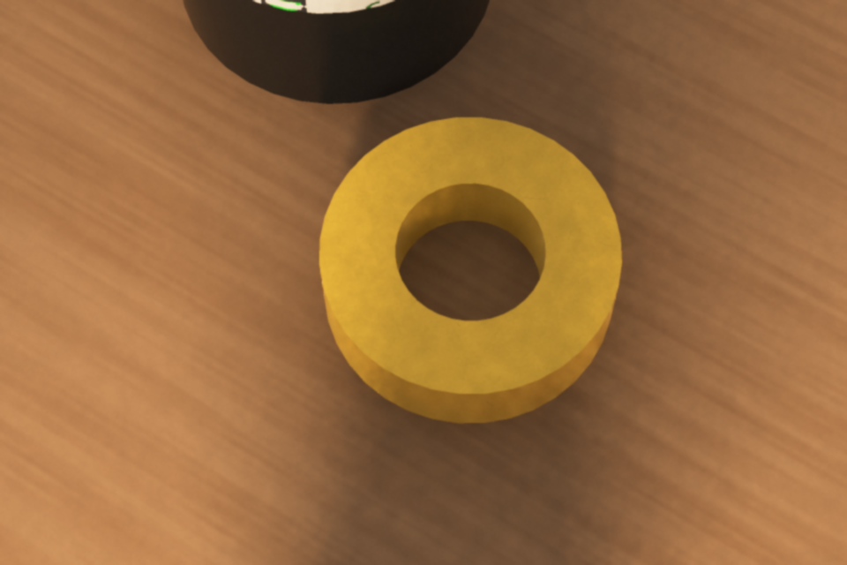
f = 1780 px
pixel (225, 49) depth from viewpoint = 16.1 in
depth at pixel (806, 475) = 14.9 in
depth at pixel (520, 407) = 14.9 in
